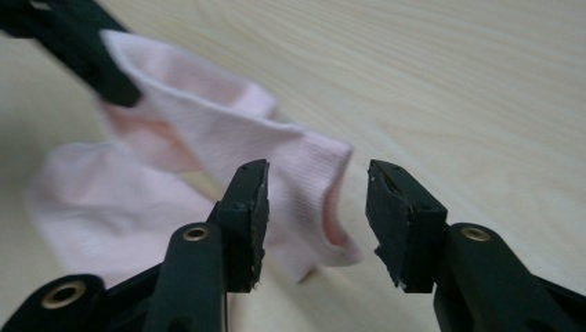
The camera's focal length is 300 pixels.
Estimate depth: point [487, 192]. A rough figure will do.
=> Roughly 160 millimetres
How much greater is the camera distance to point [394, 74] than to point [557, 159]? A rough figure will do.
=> Roughly 55 millimetres
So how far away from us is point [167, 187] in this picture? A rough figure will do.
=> Roughly 194 millimetres
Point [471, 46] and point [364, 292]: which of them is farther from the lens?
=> Point [471, 46]
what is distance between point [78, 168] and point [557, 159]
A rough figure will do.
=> Roughly 309 millimetres
